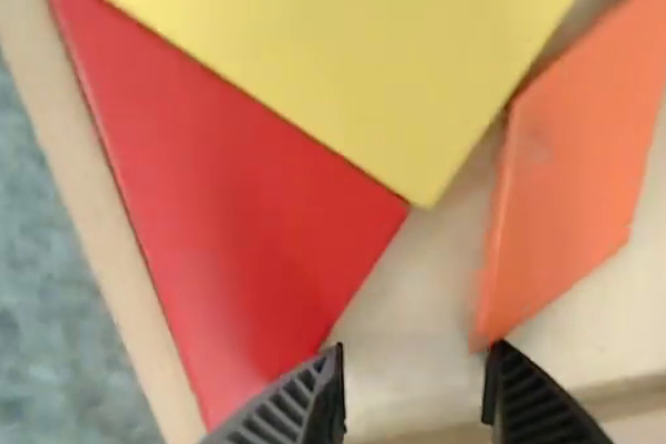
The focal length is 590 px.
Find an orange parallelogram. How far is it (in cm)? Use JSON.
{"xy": [574, 174], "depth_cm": 10.4}
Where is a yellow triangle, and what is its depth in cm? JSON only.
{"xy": [356, 70], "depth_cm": 9.2}
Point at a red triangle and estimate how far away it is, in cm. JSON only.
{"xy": [226, 227], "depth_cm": 10.2}
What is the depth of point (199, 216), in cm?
10.1
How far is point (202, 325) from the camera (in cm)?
10.9
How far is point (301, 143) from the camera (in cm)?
9.7
